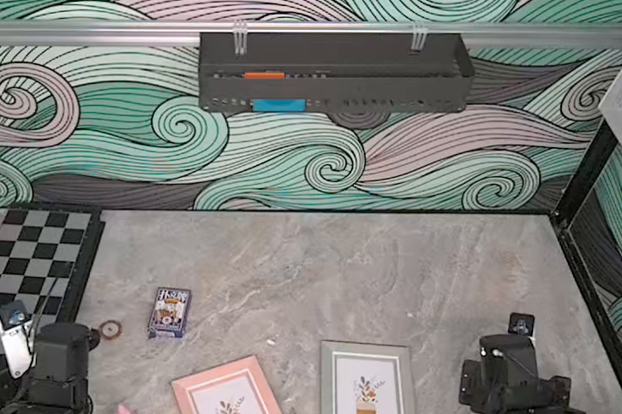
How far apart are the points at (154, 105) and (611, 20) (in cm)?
74.8
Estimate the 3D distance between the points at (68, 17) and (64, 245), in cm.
39.5
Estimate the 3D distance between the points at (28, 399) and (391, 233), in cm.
76.5
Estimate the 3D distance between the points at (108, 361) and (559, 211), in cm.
93.4
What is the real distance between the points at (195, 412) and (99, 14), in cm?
62.6
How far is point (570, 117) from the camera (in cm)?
111.4
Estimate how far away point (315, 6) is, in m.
0.960
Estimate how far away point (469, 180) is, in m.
1.226
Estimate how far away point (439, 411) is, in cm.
96.2
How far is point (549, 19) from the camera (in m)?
0.970
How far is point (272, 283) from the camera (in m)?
1.136
